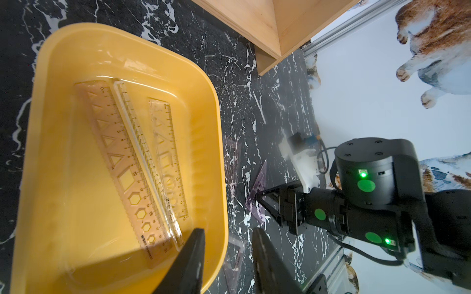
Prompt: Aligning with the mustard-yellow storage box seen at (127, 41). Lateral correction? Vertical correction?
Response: Move 0.101 m to the left and 0.100 m up to align with the mustard-yellow storage box seen at (127, 41).

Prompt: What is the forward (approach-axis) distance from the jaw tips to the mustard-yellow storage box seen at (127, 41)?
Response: Roughly 0.125 m.

